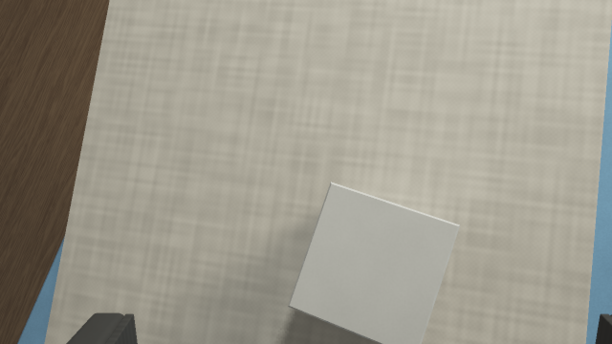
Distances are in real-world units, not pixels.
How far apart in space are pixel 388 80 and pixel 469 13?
49 millimetres

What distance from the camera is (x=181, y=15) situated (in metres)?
0.263

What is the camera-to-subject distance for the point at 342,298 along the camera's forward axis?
178 millimetres

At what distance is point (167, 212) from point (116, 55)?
0.093m

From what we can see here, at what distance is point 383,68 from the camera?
23.7cm

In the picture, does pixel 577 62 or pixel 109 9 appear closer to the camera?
pixel 577 62

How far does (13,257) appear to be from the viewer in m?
1.225

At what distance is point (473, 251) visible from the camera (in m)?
0.217

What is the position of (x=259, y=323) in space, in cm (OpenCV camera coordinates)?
(-2.2, 7.2, 23.3)

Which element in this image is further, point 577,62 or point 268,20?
point 268,20

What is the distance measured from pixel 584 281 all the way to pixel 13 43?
147.5 cm

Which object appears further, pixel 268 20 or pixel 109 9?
pixel 109 9

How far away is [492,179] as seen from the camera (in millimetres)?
220

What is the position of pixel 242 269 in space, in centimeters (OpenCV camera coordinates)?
(-3.1, 4.8, 23.8)

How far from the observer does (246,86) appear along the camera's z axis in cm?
25.0

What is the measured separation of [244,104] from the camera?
0.818 feet

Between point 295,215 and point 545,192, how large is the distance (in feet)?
0.370
